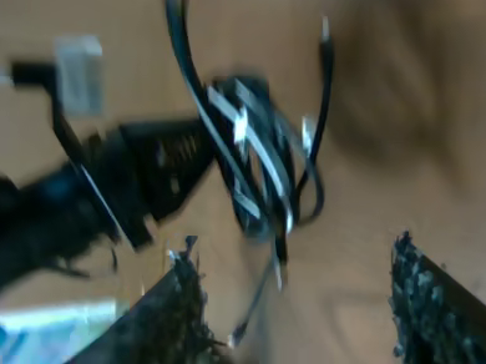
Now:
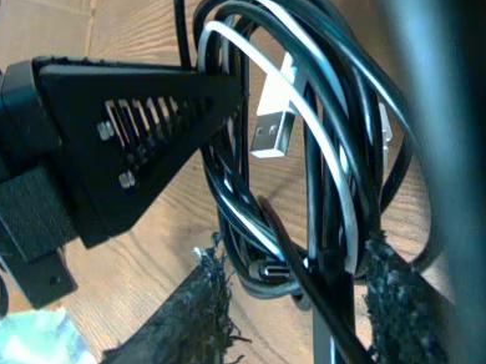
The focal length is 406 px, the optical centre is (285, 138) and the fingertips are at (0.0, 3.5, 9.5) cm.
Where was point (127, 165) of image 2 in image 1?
[175, 178]
